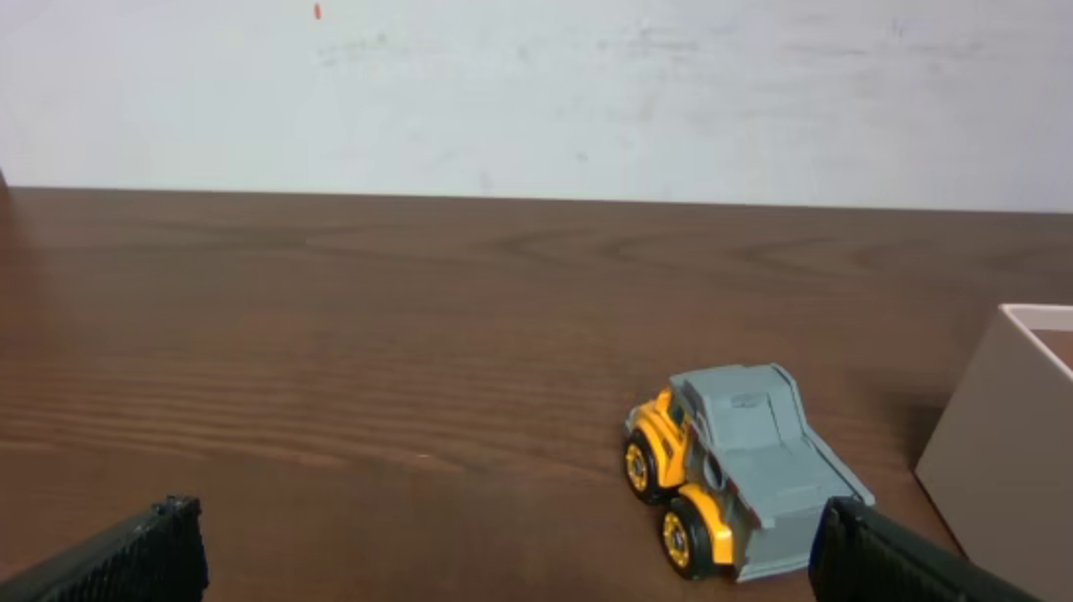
The estimated width of the truck at pixel (x=740, y=471) is 7.7 cm.
Seen from the camera, the truck at pixel (x=740, y=471) lies at a depth of 24.3 cm.
